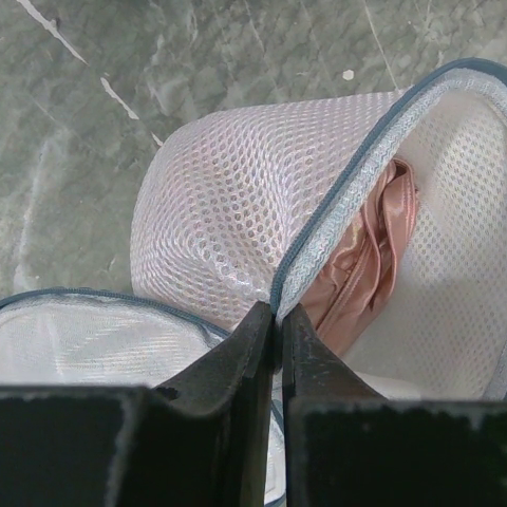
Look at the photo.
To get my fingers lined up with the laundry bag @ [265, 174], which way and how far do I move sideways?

The horizontal offset in the image from the tool tip to the laundry bag @ [265, 174] is 0.7cm left.

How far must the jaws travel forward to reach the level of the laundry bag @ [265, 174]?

In the pointing direction, the distance still to close between the jaws and the laundry bag @ [265, 174] is 4.5cm.

